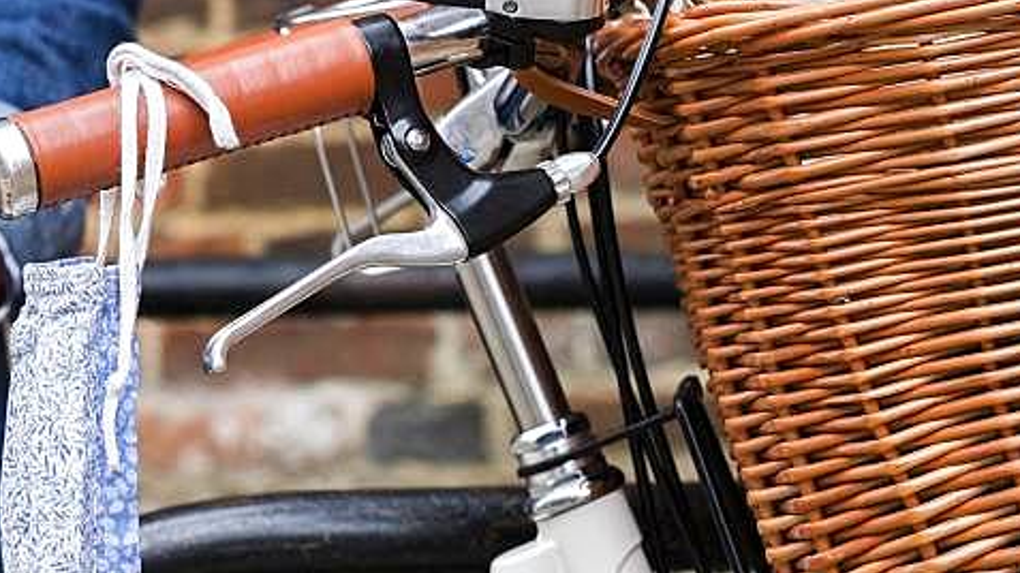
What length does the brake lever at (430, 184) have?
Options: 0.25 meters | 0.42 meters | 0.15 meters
0.15 meters
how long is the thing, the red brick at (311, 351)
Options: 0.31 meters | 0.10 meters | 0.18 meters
0.18 meters
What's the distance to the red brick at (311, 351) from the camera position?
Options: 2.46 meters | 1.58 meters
2.46 meters
